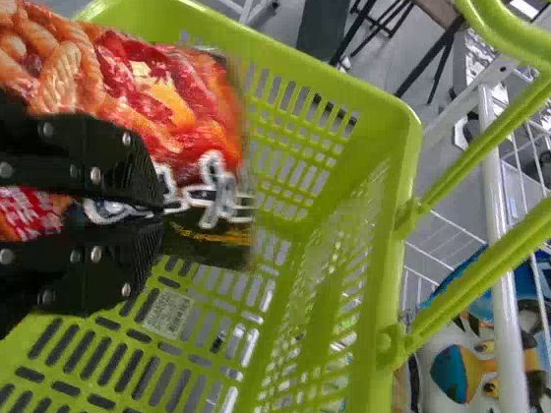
How much farther away does the spot at [550, 295] sit than the spot at [96, 130]?
1: 42.1 centimetres
2: 20.4 centimetres
-> 2
How much farther away does the spot at [530, 314] sit than the spot at [130, 182]?
1: 19.3 centimetres
2: 10.8 centimetres
-> 1
How much farther away does the spot at [538, 259] sit than the spot at [132, 281]?
1: 19.8 centimetres
2: 36.4 centimetres
-> 1
What distance separates the spot at [106, 243] from the camera?
1: 24.0 centimetres
2: 13.7 centimetres
-> 2
Could you work out the distance between the spot at [550, 295] and the spot at [106, 243]?
1: 52.9 centimetres
2: 75.3 centimetres
3: 37.2 centimetres
-> 3
